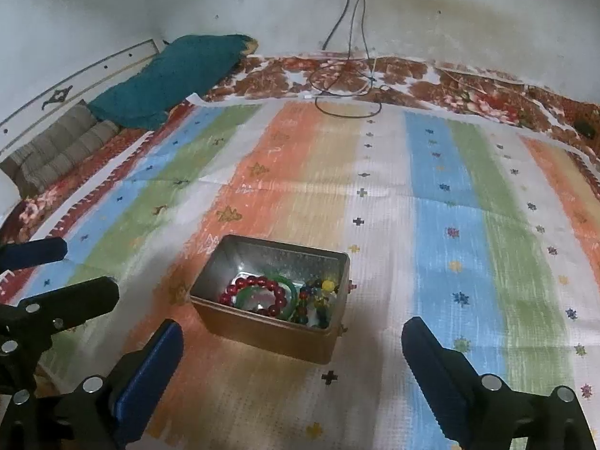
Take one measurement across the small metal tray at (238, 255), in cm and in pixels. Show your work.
Real size ~ 11.3 cm
Edge pixels: (257, 347), (280, 242)
Apparent size = sqrt((280 - 257)**2 + (347 - 242)**2) = 107 px
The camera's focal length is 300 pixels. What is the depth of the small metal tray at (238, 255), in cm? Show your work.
Depth = focal length * real size / apparent size = 300 * 11.3 / 107 = 31.7 cm
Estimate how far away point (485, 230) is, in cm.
38.0
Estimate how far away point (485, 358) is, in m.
0.25
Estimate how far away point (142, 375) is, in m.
0.08
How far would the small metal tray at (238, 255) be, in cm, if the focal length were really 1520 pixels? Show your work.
Depth = focal length * real size / apparent size = 1520 * 11.3 / 107 = 160.5 cm
